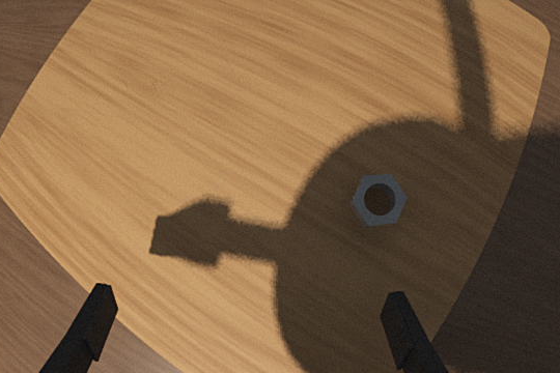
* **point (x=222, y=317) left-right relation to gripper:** left
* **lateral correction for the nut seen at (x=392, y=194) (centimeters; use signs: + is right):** 5.6
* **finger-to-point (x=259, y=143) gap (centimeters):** 7.0
